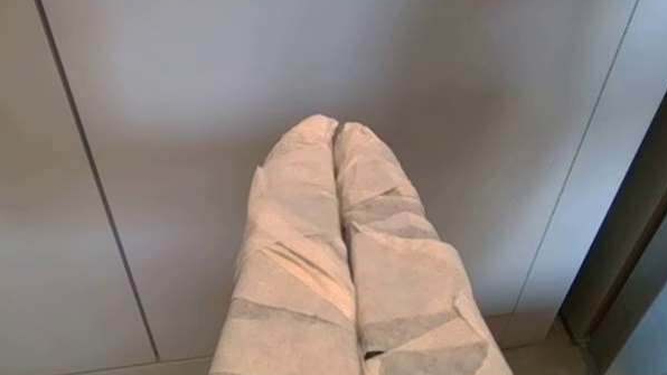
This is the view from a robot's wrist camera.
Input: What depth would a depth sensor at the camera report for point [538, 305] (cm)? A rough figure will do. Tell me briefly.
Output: Approximately 98 cm.
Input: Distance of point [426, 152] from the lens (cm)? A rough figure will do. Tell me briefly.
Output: Estimated at 69 cm.
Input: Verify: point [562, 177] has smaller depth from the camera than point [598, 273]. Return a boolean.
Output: True
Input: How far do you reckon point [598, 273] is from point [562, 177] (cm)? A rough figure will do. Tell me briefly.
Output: Roughly 23 cm.
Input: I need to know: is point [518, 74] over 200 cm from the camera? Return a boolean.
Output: False
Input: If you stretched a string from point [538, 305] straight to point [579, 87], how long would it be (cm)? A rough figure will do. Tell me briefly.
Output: Best guess: 40 cm.
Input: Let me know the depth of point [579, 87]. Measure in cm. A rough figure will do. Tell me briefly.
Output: Close to 67 cm.
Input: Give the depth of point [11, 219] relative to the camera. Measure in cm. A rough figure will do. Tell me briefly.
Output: Looks like 63 cm.
